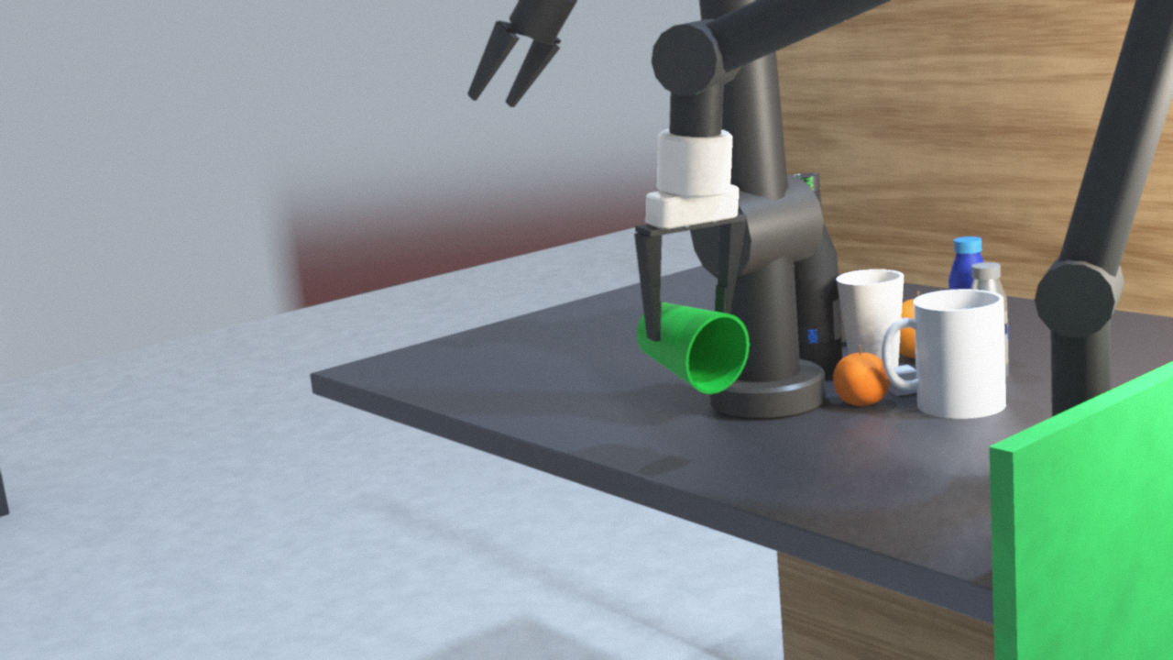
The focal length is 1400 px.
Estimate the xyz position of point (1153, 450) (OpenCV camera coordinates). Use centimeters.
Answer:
(45.4, 9.7, 112.3)

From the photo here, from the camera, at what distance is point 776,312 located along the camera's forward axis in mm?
1487

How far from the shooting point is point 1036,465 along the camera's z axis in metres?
1.018

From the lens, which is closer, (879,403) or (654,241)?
(654,241)

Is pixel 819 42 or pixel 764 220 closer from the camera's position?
pixel 764 220

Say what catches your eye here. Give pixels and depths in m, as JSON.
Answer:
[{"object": "mug", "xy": [955, 353], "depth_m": 1.420}]

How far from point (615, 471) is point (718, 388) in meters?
0.134

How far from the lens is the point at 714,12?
142.6cm

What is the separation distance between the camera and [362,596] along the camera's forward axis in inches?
125.00

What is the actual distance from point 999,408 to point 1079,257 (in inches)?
12.48

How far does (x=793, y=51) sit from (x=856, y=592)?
915mm

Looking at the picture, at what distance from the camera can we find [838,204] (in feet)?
7.295

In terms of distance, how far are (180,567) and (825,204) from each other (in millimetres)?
1989

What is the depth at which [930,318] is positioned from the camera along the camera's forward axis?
4.678ft

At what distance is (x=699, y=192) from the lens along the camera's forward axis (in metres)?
1.287

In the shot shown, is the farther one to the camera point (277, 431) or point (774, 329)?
point (277, 431)

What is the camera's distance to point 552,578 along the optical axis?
3169mm

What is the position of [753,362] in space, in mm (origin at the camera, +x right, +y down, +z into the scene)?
(179, 35, 1502)
